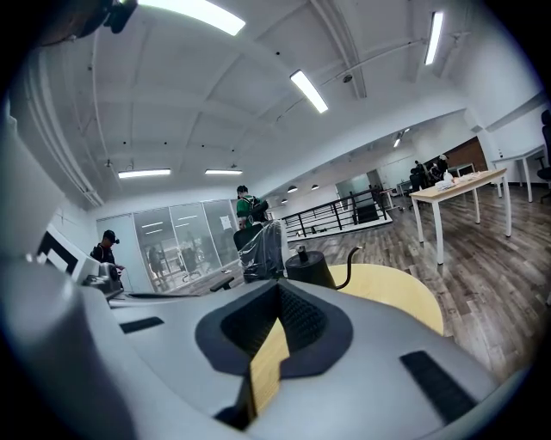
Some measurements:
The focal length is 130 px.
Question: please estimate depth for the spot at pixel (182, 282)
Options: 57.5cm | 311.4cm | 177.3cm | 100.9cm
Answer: 311.4cm

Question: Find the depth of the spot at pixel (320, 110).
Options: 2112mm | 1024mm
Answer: 2112mm

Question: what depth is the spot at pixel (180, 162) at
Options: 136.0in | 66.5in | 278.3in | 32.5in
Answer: 136.0in

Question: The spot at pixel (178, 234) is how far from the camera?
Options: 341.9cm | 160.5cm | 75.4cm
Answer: 341.9cm

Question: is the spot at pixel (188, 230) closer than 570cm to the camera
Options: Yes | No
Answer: Yes

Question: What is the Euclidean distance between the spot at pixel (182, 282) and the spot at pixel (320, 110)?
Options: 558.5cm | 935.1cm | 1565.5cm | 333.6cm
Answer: 558.5cm

